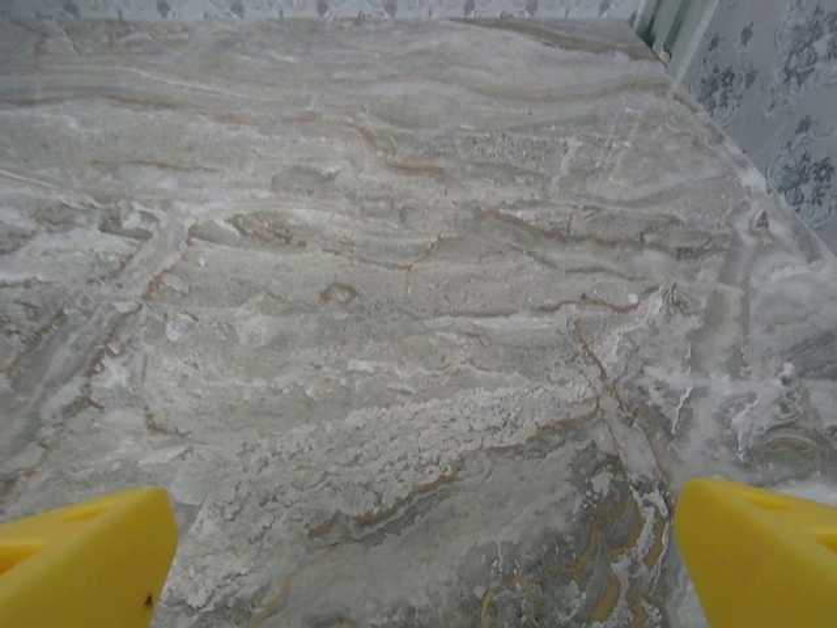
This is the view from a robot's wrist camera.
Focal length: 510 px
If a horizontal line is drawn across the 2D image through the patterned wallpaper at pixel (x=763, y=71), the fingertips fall below it.
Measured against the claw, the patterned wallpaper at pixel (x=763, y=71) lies right.
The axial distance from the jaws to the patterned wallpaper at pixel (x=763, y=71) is 322 mm.
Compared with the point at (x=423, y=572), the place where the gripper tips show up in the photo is higher.
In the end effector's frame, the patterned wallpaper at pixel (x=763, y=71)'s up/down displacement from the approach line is 75 mm up.
